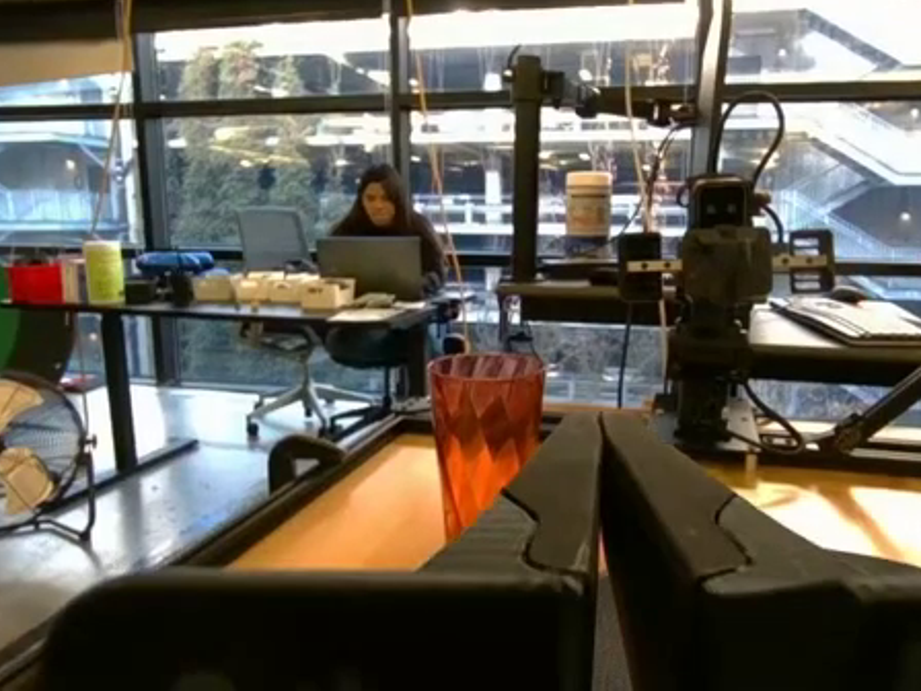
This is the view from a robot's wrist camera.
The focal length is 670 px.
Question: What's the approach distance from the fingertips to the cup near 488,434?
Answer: About 33.6 cm.

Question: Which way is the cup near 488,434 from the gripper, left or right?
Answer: The cup near 488,434? left.

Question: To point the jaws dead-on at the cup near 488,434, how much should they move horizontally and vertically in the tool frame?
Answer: You'd move 4.4 cm to the left and 18.5 cm down.

